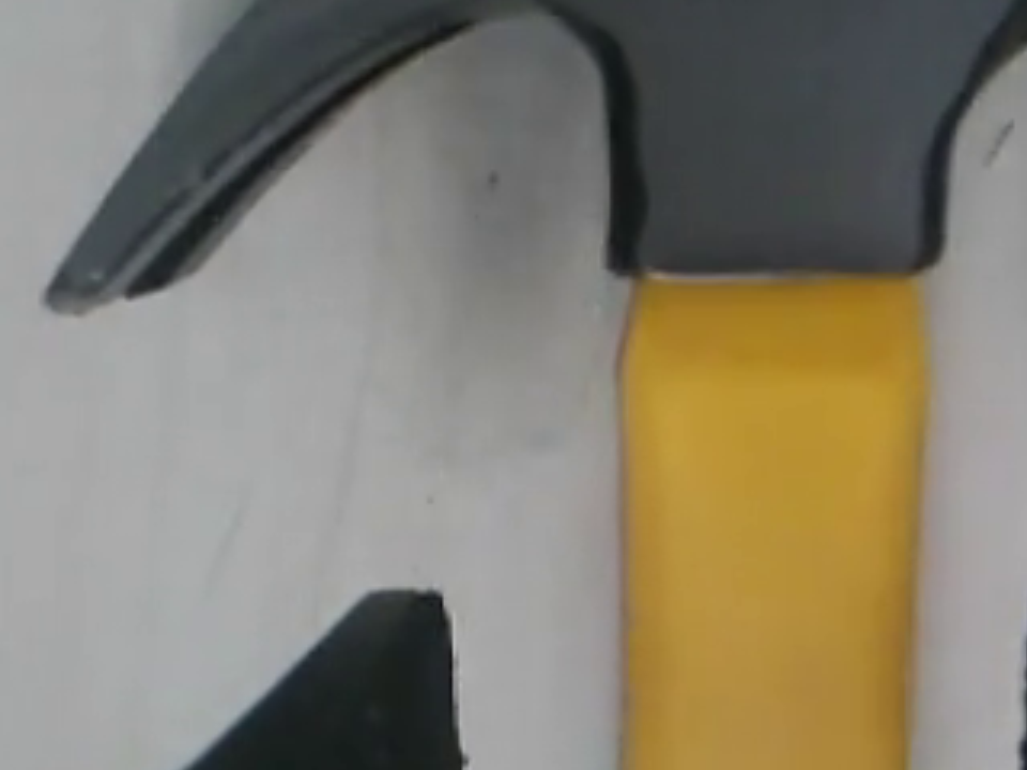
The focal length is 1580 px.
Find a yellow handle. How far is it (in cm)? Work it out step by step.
Position in the image: (771, 521)
Edge pixels: (624, 685), (909, 687)
Span in pixels = √((909 - 624)² + (687 - 685)²) = 285 px
True span ≈ 2.3 cm
Depth = focal length · true span / span in pixels = 1580 · 2.3 / 285 = 12.8 cm
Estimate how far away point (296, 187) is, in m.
0.14
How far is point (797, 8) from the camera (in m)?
0.11
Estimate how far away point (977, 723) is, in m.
0.14
